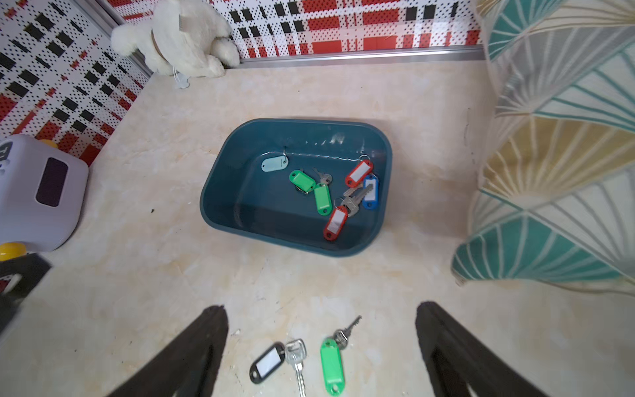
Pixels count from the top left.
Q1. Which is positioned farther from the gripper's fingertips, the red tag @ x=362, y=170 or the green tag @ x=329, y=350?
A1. the red tag

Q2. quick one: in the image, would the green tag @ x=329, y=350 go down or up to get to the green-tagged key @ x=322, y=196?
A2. up

